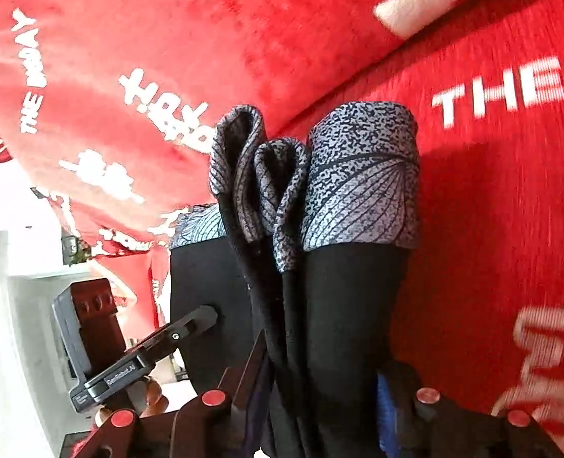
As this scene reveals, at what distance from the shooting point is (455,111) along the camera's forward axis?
178 millimetres

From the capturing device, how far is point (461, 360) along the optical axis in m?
0.163

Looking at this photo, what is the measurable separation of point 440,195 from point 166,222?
0.860 metres

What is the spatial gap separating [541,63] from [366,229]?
167 mm

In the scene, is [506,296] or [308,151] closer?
[308,151]

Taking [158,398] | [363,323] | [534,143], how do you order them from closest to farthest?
[363,323], [534,143], [158,398]

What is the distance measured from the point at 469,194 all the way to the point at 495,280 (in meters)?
0.057

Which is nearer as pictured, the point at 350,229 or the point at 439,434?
the point at 439,434

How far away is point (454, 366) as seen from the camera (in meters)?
0.166

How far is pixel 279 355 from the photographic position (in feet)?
0.328

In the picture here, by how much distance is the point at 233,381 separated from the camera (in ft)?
0.282

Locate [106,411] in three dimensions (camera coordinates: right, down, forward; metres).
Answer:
(-0.172, 0.163, 0.219)

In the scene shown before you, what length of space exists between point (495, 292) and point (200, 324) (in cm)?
21.4

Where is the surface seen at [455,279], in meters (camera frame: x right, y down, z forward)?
(0.112, 0.032, 0.176)

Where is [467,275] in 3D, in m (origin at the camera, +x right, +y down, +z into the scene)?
(0.116, 0.028, 0.168)

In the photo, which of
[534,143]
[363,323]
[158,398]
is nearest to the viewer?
[363,323]

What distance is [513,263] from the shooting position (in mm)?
140

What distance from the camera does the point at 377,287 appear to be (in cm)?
8.7

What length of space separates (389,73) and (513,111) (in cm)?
11.9

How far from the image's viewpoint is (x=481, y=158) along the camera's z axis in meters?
0.162

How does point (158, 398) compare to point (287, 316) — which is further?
point (158, 398)

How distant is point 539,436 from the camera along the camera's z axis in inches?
1.67

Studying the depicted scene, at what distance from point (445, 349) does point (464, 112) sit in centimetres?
16.2
